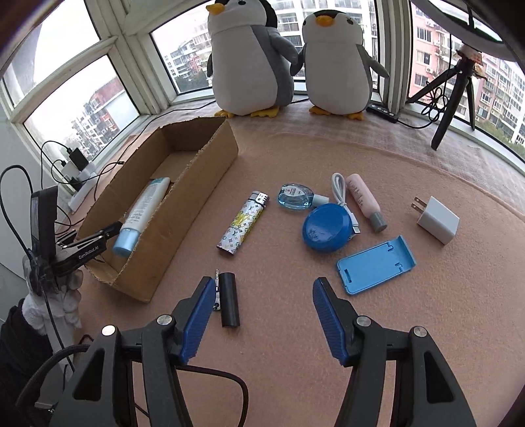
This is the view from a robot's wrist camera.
[INFO] Distance (the white plug at (438, 220), the tube at (152, 196)): 14.0 inches
[INFO] Distance (the power strip at (380, 110), the blue round lid at (327, 229)): 12.2 inches
[INFO] distant one of the white plug, the tube at (152, 196): the tube
[INFO] the blue round lid at (327, 229) width, estimated: 1.9 inches
